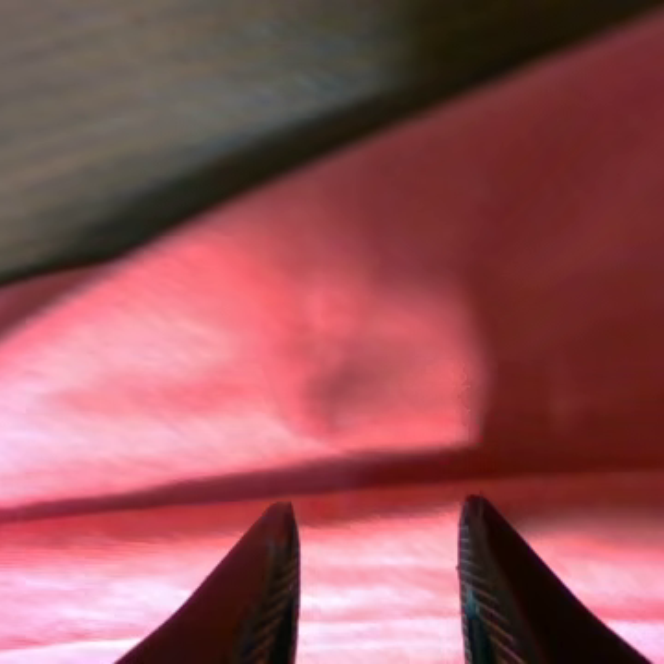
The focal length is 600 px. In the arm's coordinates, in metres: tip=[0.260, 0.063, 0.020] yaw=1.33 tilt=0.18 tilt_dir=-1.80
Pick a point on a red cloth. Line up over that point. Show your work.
Red cloth: pixel (594, 307)
Going straight down, the gripper lands at: (402, 438)
Error right in the picture ≈ 0.034 m
Error up in the picture ≈ 0.031 m
Picture right, in the arm's axes = (cos(yaw), sin(yaw)) = (cos(1.33), sin(1.33)) = (0.238, 0.971)
Picture up, in the arm's axes = (-sin(yaw), cos(yaw)) = (-0.971, 0.238)
Move = error right × picture right + error up × picture up = 0.034 × (0.238, 0.971) + 0.031 × (-0.971, 0.238) = (-0.022, 0.040) m
Target = tip + move = (0.260, 0.063) + (-0.022, 0.040) = (0.238, 0.103) m
Distance to move = √((-0.022)² + 0.040²) = 0.046 m
Lined up already (within 0.02 m)? 0.046 ≥ 0.02, so no
